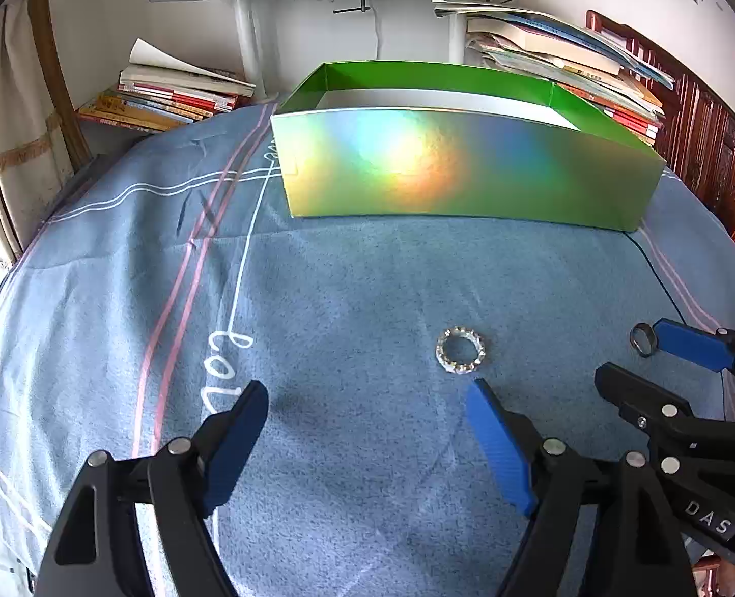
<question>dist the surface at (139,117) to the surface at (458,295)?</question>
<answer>Roughly 54.3 centimetres.</answer>
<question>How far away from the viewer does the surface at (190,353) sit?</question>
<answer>Roughly 13.9 centimetres.</answer>
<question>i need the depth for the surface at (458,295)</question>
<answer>Roughly 15.8 centimetres.</answer>
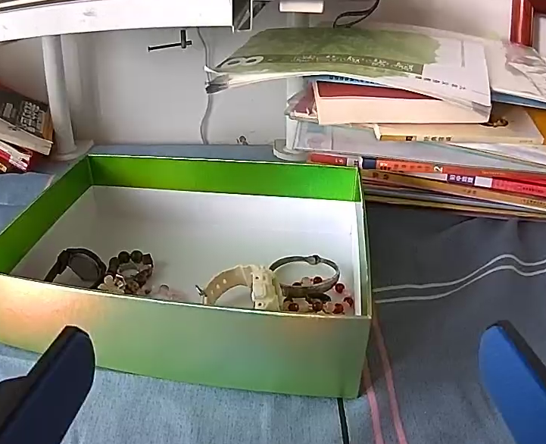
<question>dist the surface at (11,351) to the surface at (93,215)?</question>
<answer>Roughly 18.5 centimetres.</answer>
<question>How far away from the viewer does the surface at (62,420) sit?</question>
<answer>Roughly 8.9 centimetres.</answer>
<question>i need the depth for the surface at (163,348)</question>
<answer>Roughly 28.3 centimetres.</answer>
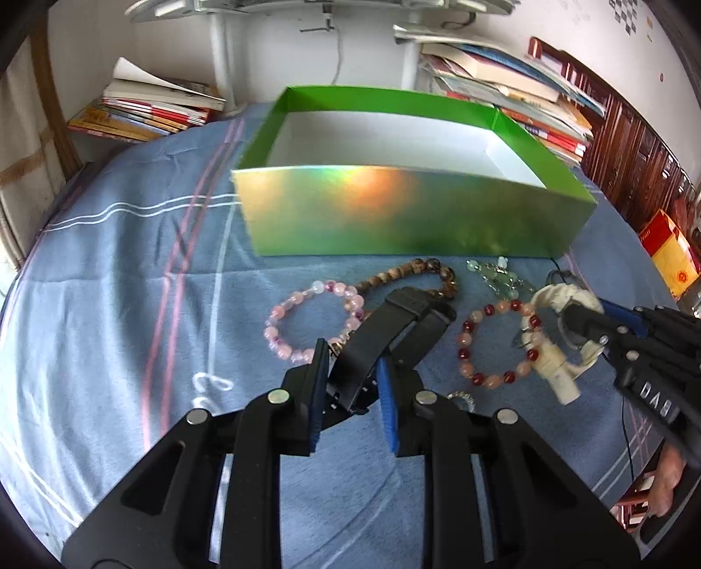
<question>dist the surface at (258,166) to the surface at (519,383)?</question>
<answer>Roughly 23.2 centimetres.</answer>
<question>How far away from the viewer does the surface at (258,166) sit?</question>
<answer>Roughly 17.4 centimetres.</answer>
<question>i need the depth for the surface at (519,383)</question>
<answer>Roughly 14.0 centimetres.</answer>
